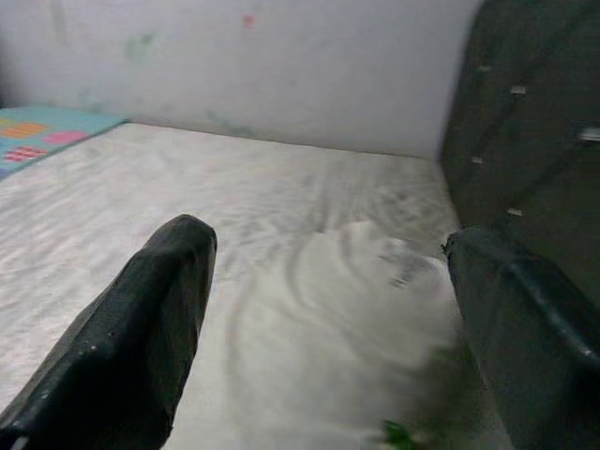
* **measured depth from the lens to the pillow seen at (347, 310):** 47 centimeters.
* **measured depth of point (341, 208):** 101 centimeters.
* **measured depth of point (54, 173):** 109 centimeters.
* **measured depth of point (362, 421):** 37 centimeters.
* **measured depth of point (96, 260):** 77 centimeters.
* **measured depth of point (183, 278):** 7 centimeters.
